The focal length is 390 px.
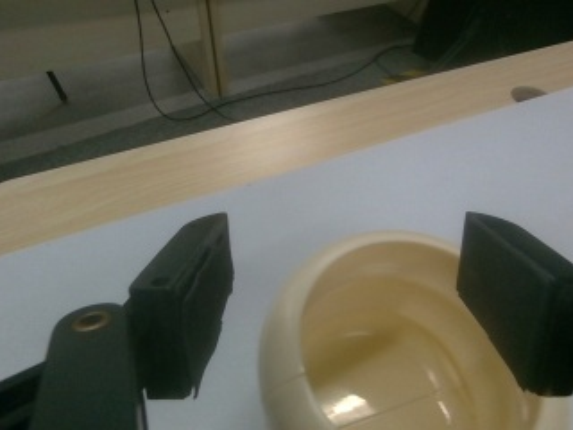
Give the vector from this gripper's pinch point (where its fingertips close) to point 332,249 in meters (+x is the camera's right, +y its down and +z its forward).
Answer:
(0.002, 0.006, 0.036)

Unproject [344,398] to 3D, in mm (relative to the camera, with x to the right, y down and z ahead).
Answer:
(31, 97, 204)

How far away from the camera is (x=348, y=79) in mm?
1646

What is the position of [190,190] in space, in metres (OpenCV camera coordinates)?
(-0.080, -0.020, 0.330)

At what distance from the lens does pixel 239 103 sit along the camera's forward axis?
1.521m

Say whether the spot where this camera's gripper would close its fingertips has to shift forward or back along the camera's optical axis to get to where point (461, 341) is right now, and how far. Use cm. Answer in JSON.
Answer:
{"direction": "forward", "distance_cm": 6.2}

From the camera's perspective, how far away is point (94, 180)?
1.100 ft

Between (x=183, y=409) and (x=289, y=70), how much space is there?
1645 millimetres

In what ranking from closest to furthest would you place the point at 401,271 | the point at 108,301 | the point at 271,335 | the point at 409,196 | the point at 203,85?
1. the point at 271,335
2. the point at 401,271
3. the point at 108,301
4. the point at 409,196
5. the point at 203,85

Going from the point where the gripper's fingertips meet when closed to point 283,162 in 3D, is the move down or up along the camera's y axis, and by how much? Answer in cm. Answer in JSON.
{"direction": "up", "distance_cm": 5.5}

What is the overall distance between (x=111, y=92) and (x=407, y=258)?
1.633 metres

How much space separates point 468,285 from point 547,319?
0.097 ft

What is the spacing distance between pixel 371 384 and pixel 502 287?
14.7 centimetres

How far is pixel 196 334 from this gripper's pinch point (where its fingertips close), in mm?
52

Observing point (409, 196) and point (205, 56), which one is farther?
point (205, 56)

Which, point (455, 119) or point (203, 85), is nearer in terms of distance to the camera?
point (455, 119)

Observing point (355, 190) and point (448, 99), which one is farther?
point (448, 99)

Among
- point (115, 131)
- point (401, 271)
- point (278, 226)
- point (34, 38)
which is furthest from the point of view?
point (115, 131)

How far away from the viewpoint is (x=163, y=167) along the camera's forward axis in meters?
0.347

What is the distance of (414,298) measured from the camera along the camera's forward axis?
0.178 meters

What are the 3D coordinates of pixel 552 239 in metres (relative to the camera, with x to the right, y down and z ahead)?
(0.196, 0.018, 0.273)

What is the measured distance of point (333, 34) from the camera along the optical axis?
1885mm

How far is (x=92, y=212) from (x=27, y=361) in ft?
0.416

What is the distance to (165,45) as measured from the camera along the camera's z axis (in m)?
1.266

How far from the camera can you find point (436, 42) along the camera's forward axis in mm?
1503

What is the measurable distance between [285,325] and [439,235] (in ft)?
0.628

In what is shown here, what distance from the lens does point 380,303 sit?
18.7cm
